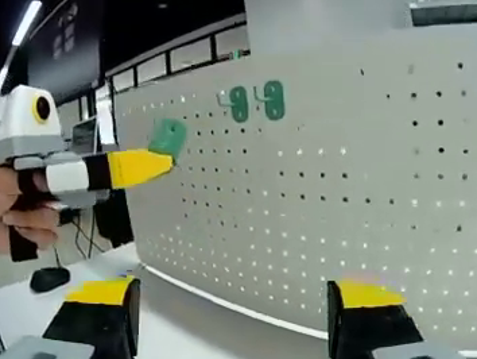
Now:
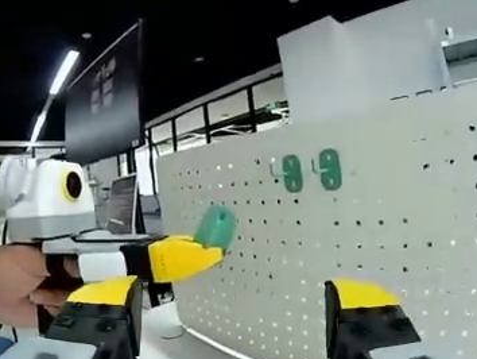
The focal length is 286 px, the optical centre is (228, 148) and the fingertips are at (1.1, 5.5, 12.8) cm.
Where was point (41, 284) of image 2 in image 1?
[13, 204]
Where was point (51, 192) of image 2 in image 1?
[23, 115]
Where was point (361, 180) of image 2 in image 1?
[304, 111]
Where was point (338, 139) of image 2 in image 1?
[285, 73]
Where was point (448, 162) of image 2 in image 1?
[392, 101]
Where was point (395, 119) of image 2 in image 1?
[345, 55]
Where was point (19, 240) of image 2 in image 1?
out of view
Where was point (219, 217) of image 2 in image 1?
[171, 129]
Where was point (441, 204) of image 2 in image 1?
[388, 141]
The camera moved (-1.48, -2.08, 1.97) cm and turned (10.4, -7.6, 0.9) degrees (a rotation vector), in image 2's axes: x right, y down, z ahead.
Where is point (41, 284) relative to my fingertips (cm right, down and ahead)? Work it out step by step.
Match in image 1: (13, 204)
Lens distortion: too large to triangulate
Depth ≈ 17.6 cm
Right of the camera ≈ -15.2 cm
Down from the camera ≈ 11.0 cm
From the fingertips = (right, down, depth) − fingertips = (-15.2, 11.0, 17.6) − (1.1, 5.5, 12.8) = (-16.3, 5.5, 4.8) cm
Between the fingers? no
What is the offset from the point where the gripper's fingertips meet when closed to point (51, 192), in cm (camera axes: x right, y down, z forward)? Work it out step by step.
Match in image 1: (23, 115)
Lens distortion: too large to triangulate
Depth ≈ 19.0 cm
Right of the camera ≈ -13.7 cm
Down from the camera ≈ 3.4 cm
From the fingertips = (right, down, depth) − fingertips = (-13.7, 3.4, 19.0) − (1.1, 5.5, 12.8) = (-14.8, -2.1, 6.2) cm
Between the fingers? no
